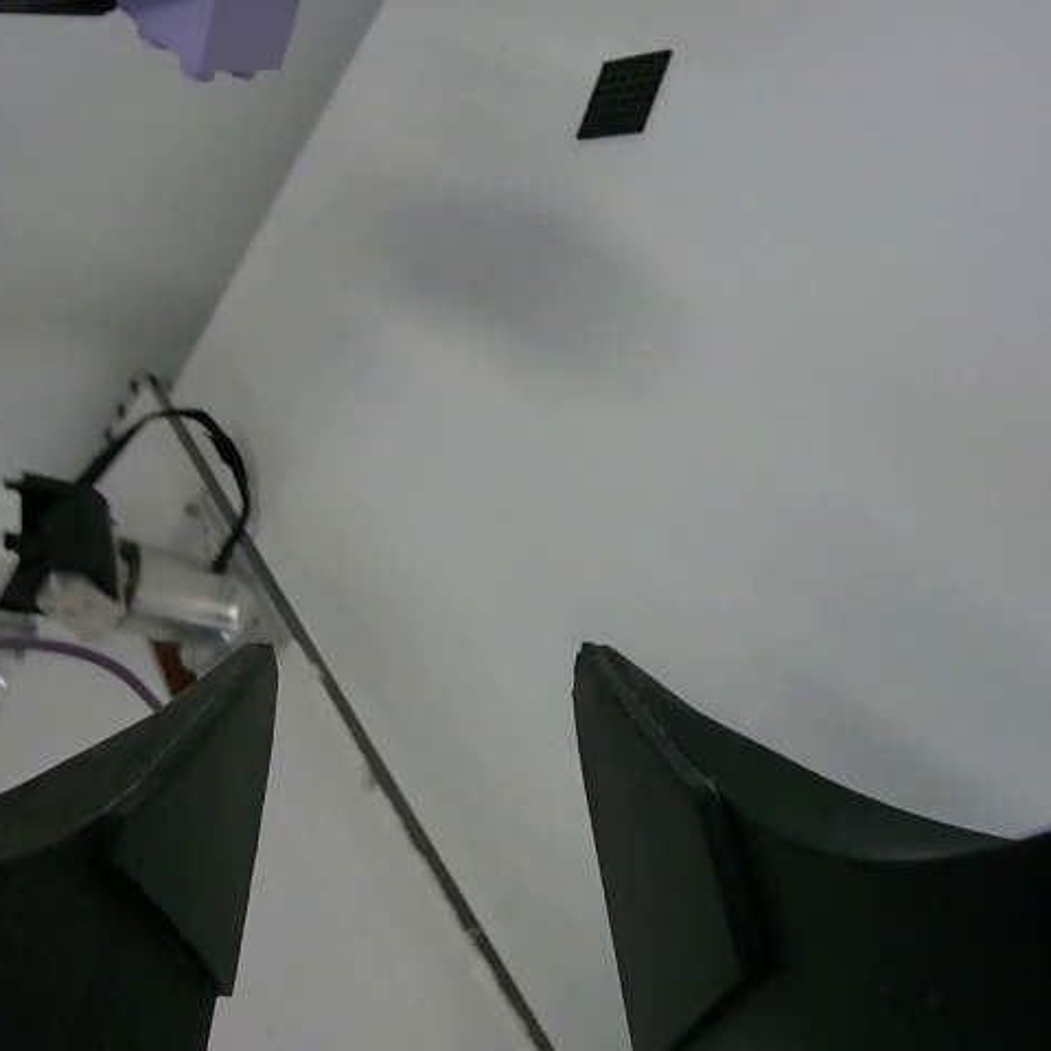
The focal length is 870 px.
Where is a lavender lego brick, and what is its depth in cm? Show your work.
Pixel: (237, 38)
Edge pixels: (145, 40), (287, 40)
Size in pixels = 287 - 145 = 142 px
Real size ~ 3.6 cm
Depth = focal length * real size / size in pixels = 870 * 3.6 / 142 = 22.1 cm
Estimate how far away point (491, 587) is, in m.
0.461
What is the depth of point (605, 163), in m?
0.483
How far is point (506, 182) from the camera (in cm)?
54.0
